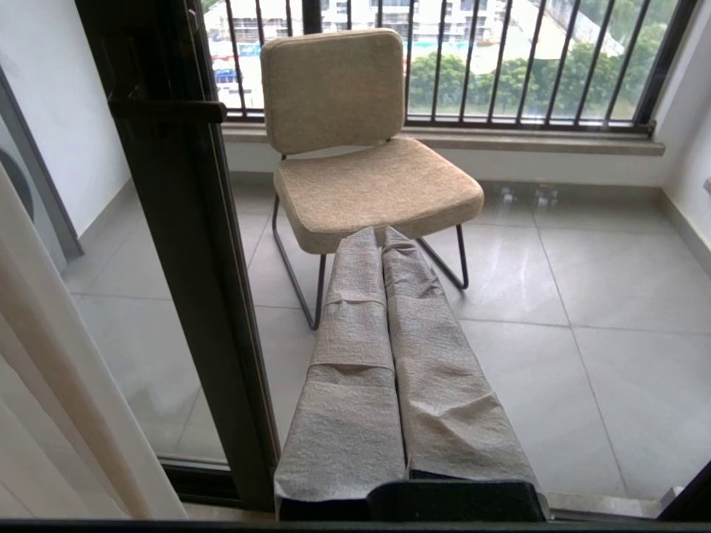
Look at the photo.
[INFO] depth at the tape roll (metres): no tape roll visible
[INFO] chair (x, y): (366,148)
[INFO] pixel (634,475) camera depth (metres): 1.29
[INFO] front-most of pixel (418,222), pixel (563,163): pixel (418,222)
